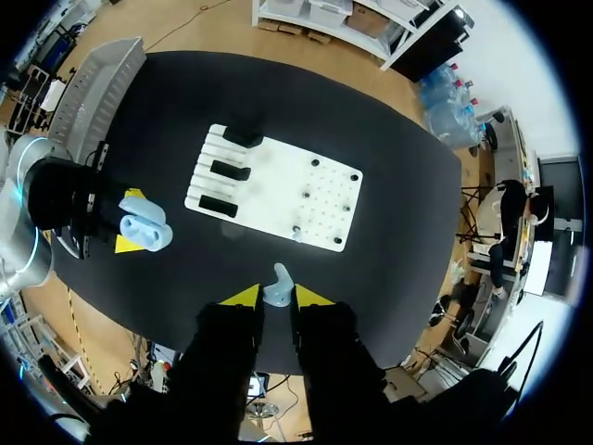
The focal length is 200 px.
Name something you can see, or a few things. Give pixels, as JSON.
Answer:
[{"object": "pale earbud", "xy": [279, 283]}]

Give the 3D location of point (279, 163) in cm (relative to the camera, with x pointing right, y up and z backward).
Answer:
(-0.9, 9.0, -32.8)

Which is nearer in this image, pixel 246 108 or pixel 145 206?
pixel 145 206

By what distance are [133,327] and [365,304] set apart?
0.536 meters

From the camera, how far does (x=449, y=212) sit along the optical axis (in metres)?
0.400

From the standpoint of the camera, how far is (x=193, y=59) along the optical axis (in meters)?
0.296

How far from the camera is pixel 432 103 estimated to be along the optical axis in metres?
1.081

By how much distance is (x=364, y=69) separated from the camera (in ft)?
3.722

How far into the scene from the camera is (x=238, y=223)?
32.8cm

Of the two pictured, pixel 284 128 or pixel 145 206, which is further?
pixel 284 128

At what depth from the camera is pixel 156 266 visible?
1.009 feet

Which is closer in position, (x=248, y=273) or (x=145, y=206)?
(x=145, y=206)

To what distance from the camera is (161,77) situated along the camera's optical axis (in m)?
0.288

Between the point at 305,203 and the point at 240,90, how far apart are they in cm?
25.4

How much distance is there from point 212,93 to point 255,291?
0.377 m

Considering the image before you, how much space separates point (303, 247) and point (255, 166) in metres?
0.164

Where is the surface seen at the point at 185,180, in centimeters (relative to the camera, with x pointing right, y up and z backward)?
(-17.5, 6.4, -31.2)

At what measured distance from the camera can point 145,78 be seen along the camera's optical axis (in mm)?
279
